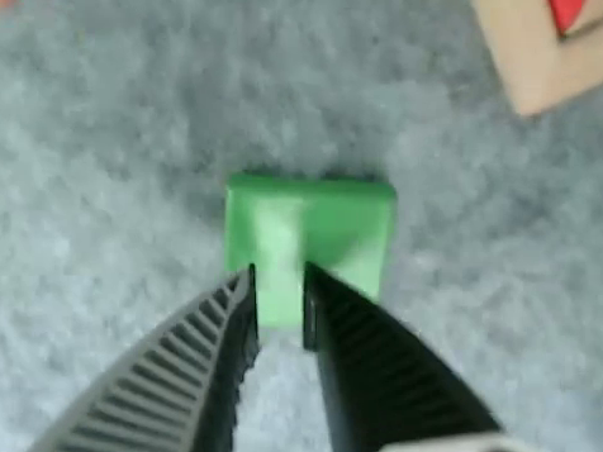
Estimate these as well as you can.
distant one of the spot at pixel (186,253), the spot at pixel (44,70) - the spot at pixel (186,253)
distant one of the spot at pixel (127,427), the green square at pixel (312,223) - the green square at pixel (312,223)
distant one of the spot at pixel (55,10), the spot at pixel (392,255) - the spot at pixel (392,255)
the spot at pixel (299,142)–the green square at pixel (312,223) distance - 0.7 inches
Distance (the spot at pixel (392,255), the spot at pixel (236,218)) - 1.5 inches
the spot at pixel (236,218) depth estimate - 4.8 inches
